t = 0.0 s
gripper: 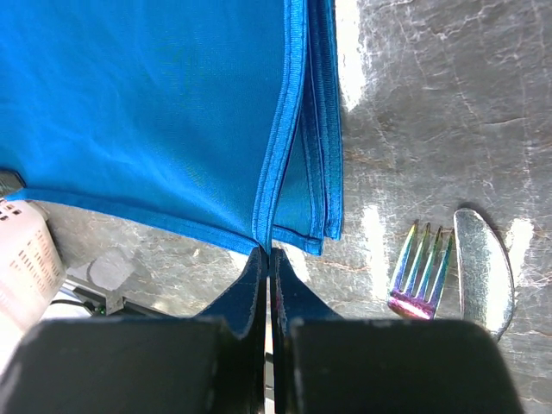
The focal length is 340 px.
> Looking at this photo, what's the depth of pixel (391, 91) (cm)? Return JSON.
{"answer_cm": 12.3}
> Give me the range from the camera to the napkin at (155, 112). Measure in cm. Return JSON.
{"answer_cm": 17.6}
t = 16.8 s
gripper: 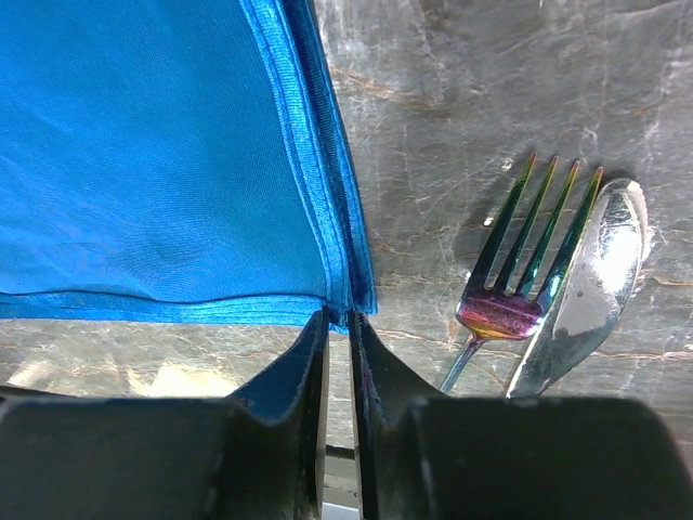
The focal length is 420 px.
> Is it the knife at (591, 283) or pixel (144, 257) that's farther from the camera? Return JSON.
{"answer": "pixel (144, 257)"}
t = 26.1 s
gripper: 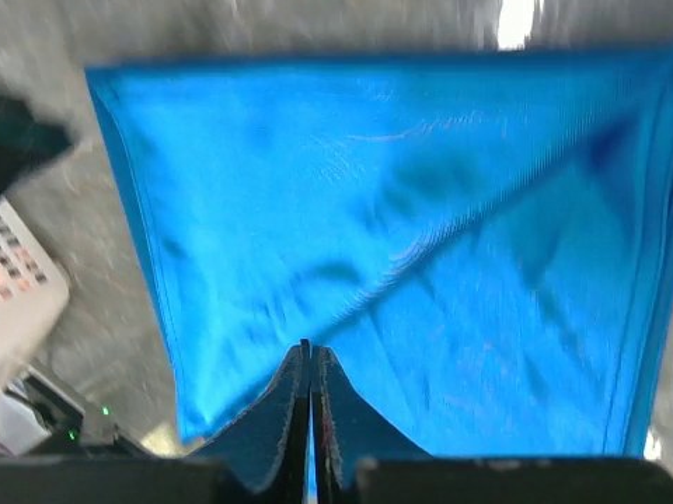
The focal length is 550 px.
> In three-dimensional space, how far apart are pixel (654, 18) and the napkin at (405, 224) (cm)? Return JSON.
{"answer_cm": 9.2}
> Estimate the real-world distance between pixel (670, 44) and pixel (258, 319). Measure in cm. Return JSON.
{"answer_cm": 19.6}
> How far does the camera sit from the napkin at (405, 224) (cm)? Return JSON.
{"answer_cm": 19.6}
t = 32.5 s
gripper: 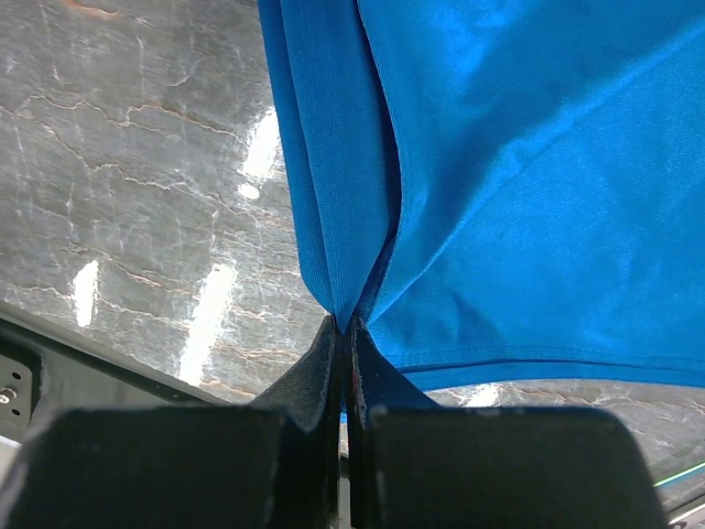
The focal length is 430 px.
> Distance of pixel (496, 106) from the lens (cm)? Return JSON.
{"answer_cm": 15.3}
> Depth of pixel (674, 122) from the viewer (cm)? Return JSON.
{"answer_cm": 14.9}
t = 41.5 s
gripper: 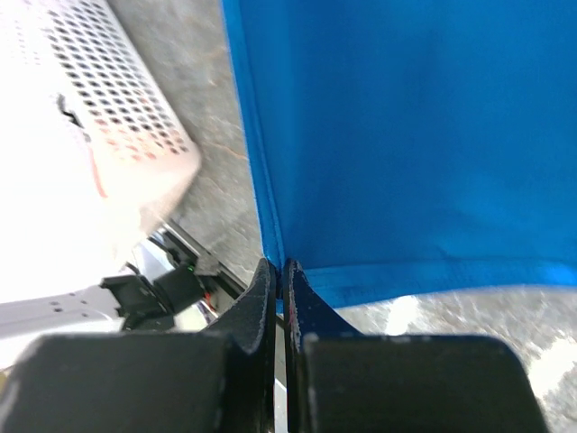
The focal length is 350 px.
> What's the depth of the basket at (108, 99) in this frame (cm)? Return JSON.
{"answer_cm": 33.4}
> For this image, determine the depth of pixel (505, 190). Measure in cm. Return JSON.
{"answer_cm": 15.5}
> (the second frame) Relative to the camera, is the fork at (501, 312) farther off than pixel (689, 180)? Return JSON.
{"answer": true}
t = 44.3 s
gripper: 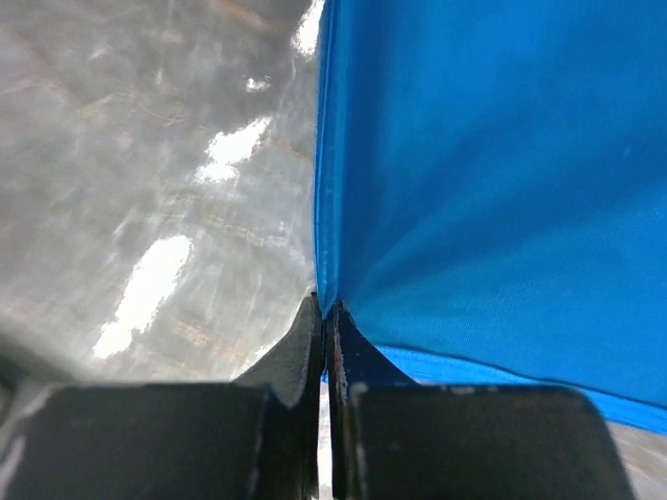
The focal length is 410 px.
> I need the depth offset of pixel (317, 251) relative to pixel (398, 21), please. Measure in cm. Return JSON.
{"answer_cm": 3.5}
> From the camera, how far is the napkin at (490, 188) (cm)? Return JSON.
{"answer_cm": 12.6}
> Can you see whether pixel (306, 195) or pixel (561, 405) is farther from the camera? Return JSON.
{"answer": "pixel (306, 195)"}
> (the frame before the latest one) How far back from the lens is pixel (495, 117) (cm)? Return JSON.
{"answer_cm": 15.0}
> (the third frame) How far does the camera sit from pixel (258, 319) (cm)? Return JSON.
{"answer_cm": 26.8}
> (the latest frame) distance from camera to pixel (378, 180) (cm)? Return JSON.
{"answer_cm": 12.9}
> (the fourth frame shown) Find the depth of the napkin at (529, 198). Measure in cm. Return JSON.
{"answer_cm": 16.7}
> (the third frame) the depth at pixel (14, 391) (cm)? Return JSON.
{"answer_cm": 57.3}
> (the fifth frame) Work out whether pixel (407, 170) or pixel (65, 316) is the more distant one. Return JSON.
{"answer": "pixel (65, 316)"}
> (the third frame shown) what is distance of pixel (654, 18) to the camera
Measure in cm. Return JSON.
{"answer_cm": 13.7}
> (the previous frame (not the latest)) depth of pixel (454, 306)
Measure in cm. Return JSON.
{"answer_cm": 23.2}
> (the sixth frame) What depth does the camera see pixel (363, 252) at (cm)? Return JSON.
{"answer_cm": 14.1}
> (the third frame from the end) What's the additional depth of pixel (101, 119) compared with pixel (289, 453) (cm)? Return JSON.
{"answer_cm": 14.7}
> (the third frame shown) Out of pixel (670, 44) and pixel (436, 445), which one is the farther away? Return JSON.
{"answer": "pixel (436, 445)"}
